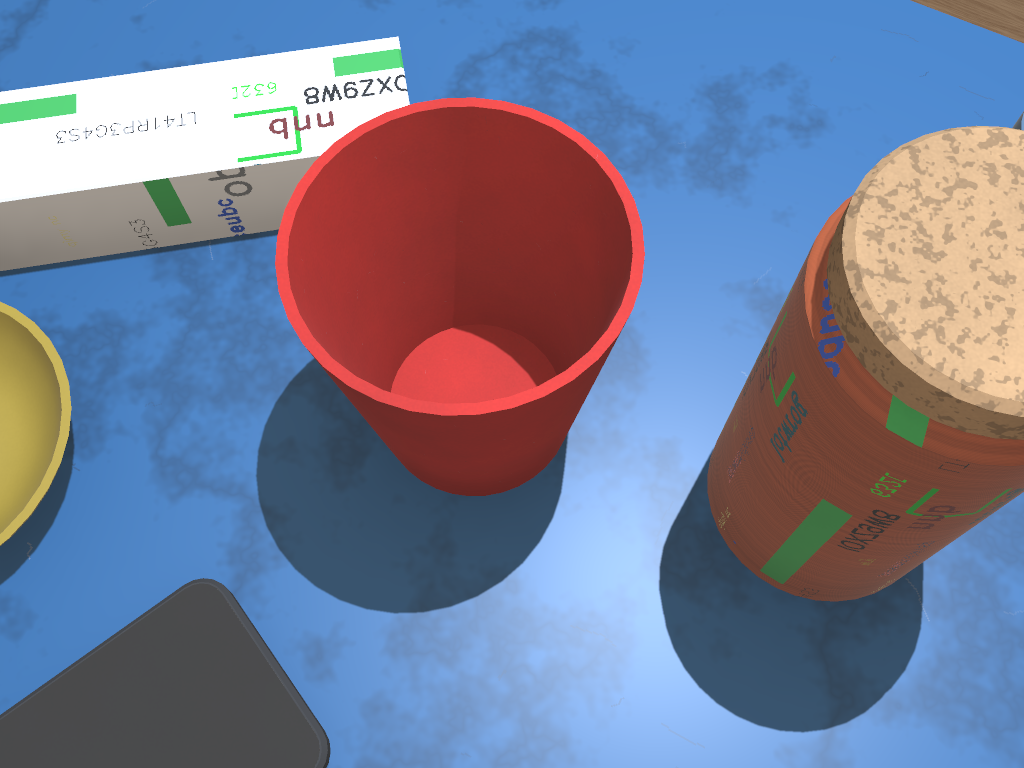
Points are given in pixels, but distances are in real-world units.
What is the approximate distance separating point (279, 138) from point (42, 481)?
0.440ft

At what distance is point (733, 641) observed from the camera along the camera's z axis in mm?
319

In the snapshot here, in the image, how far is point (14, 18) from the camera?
1.387 feet

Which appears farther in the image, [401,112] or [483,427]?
[401,112]

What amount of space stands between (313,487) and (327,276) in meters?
0.09

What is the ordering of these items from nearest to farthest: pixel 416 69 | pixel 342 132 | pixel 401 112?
pixel 401 112, pixel 342 132, pixel 416 69

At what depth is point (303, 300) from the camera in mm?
262

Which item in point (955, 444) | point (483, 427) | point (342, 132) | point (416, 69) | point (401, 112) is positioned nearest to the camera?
point (955, 444)

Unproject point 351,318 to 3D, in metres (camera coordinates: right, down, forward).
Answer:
(-0.048, -0.019, 0.306)

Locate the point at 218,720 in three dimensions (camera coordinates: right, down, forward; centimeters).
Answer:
(-8.6, 9.9, 30.2)

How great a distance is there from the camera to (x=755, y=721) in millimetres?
309

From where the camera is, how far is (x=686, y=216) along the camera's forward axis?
1.252 feet

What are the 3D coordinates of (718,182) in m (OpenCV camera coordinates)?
(0.078, -0.076, 0.388)

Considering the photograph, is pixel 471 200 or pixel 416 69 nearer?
pixel 471 200

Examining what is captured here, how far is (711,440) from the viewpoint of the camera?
1.134 feet

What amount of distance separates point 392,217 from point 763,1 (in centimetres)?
21.4

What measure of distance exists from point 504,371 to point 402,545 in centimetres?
6.8

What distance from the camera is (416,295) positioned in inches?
13.20

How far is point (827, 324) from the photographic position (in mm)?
213

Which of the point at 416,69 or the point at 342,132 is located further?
the point at 416,69

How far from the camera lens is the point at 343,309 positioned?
0.30m

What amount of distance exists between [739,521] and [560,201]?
0.352 feet
